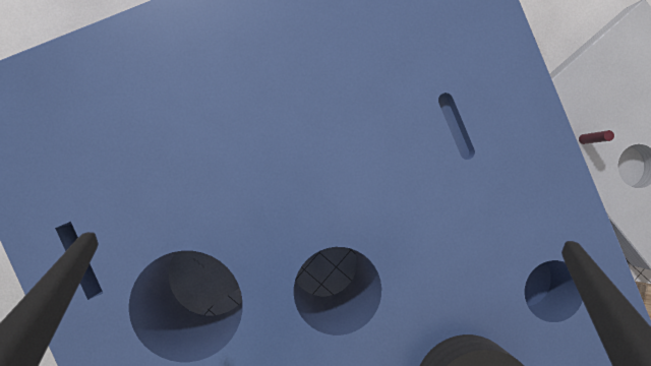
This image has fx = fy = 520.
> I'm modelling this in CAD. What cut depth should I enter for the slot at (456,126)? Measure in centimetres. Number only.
0.5
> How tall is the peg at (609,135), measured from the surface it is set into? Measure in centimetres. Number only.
1.8
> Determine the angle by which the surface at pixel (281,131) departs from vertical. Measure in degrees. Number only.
90
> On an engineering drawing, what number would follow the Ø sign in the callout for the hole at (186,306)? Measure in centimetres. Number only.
3.5
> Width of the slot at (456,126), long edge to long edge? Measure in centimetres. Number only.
0.5
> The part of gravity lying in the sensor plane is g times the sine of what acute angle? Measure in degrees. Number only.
5
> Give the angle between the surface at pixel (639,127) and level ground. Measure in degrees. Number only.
0
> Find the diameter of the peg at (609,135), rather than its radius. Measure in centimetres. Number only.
0.4
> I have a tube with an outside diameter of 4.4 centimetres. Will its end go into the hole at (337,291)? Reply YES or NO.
NO
